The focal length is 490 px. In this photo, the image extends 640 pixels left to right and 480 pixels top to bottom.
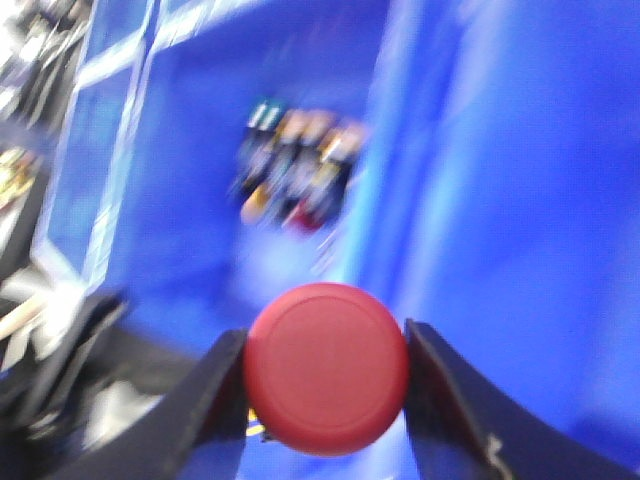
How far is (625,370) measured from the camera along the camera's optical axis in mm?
293

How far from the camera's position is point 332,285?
0.352 feet

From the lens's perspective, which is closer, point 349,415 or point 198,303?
point 349,415

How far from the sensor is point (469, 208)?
0.635ft

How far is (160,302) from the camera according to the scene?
0.576 metres

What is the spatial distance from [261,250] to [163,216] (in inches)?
4.71

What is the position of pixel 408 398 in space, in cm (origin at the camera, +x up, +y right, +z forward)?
(-3.7, 1.9, 10.8)

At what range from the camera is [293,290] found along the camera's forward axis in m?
0.107

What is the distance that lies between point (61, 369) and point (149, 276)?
1.194 feet

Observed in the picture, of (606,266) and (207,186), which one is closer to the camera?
(606,266)

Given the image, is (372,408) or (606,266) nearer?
(372,408)

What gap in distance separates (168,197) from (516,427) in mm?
545

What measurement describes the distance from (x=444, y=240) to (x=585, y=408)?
0.187 metres

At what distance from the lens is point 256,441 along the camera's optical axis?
0.744ft

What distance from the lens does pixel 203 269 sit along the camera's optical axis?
607 mm

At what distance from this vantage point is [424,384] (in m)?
0.096

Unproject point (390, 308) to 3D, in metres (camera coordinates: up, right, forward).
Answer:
(-0.032, 0.027, 0.200)

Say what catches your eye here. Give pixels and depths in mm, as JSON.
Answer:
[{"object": "red button", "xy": [328, 366], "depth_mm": 98}, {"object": "blue crate", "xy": [480, 199], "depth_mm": 197}]
